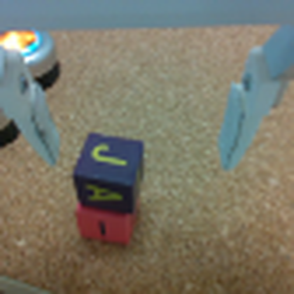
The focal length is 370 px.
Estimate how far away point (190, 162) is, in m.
0.302
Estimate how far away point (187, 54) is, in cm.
40.2
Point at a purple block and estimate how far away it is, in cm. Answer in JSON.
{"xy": [110, 169], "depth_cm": 21.2}
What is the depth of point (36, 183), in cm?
28.8
